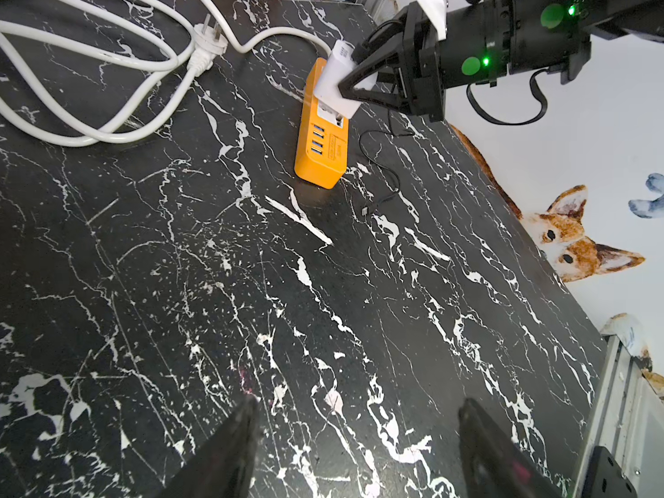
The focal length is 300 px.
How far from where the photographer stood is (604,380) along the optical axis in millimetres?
415

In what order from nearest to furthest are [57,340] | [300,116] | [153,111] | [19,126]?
[57,340] → [19,126] → [153,111] → [300,116]

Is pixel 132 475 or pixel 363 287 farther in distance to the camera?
pixel 363 287

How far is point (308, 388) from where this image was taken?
0.26 meters

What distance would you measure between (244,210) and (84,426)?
18.0 centimetres

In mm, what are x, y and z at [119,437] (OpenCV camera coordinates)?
(-133, 112, 206)

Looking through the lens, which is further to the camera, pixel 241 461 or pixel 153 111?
pixel 153 111

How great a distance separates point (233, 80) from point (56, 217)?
21.2 centimetres

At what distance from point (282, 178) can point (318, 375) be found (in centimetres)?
18.8

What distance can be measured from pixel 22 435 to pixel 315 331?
0.19 metres

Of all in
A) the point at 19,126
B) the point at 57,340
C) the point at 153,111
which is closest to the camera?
the point at 57,340

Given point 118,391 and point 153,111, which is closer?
point 118,391

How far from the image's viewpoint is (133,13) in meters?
0.33

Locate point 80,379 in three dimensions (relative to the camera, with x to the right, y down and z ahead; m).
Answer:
(-0.158, 0.078, 0.210)

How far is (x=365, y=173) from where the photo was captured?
0.38 meters

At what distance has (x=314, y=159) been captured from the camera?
0.32m

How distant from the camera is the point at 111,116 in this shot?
0.925 feet

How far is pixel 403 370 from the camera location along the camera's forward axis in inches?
11.66

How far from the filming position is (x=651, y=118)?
1.148 feet

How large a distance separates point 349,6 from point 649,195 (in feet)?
1.79

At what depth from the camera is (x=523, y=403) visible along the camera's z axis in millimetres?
339

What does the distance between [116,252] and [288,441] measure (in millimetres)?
187

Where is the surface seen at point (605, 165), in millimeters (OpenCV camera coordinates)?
(401, -114, 402)
